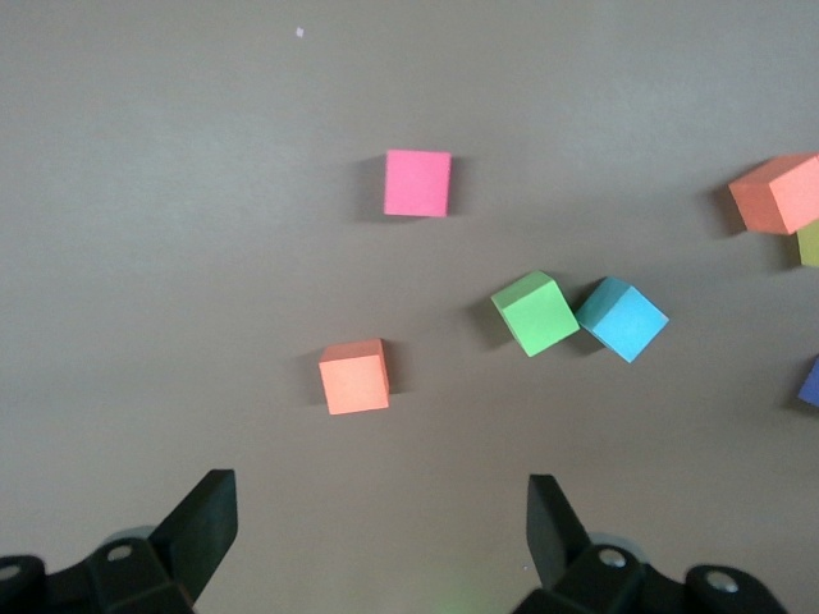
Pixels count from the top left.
The orange cube at x=355, y=376 appears at a camera distance of fifty-one centimetres.
The light blue cube at x=623, y=319 appears at a camera distance of fifty-one centimetres.
Along the camera's viewing axis, the red cube at x=779, y=195 is forty-nine centimetres out.
A grasp on the orange cube at x=355, y=376 requires a jaw opening of about seven centimetres.
